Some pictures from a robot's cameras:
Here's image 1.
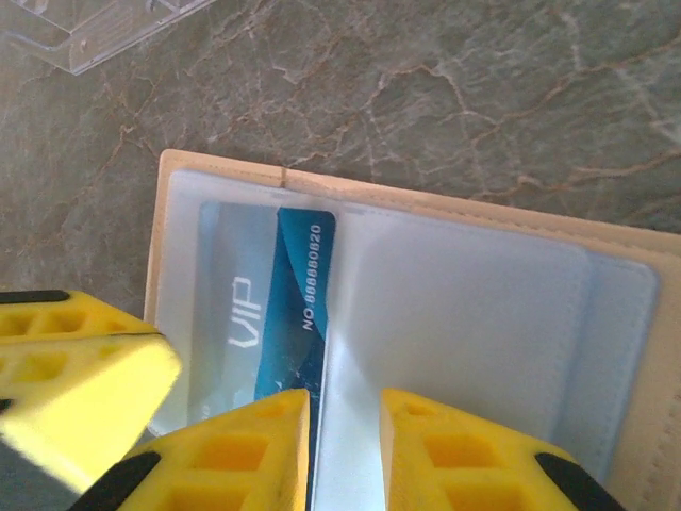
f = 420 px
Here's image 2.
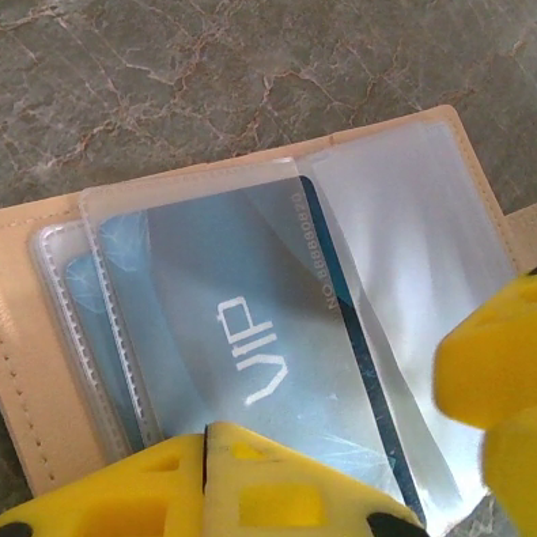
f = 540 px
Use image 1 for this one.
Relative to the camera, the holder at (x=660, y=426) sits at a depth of 7.2 cm.
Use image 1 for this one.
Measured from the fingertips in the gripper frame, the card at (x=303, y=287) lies 1.1 cm left, 1.6 cm up and 2.7 cm forward.
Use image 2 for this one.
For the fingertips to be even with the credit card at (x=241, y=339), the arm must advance 2.2 cm.
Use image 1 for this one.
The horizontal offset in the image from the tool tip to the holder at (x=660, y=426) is 5.5 cm right.
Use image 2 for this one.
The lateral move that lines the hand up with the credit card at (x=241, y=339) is 0.5 cm right.
